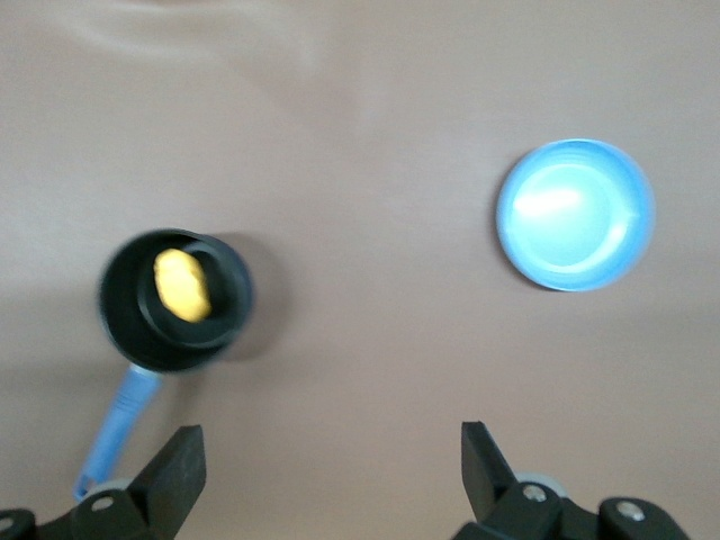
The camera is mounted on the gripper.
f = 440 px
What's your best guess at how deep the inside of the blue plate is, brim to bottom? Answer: 1.4 cm
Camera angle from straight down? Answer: 4 degrees
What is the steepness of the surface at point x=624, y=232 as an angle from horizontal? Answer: 18 degrees
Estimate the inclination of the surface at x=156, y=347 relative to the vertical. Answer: 7 degrees
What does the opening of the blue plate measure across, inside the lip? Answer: 19.2 cm
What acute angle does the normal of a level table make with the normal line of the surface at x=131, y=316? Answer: 85 degrees
